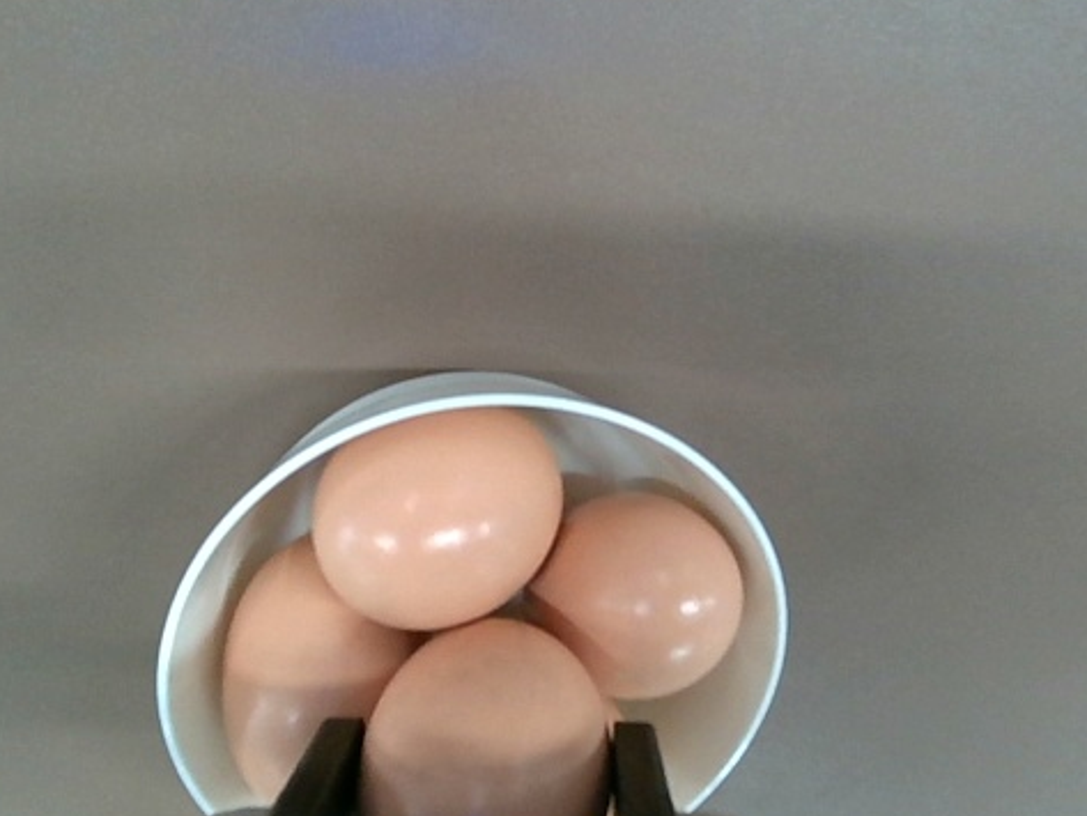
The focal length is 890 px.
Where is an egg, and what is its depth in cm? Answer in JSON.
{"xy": [440, 506], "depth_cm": 14.8}
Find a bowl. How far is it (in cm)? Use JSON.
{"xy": [607, 449], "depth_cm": 18.3}
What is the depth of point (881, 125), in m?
0.185
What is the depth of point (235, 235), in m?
0.169
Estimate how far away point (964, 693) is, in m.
0.257
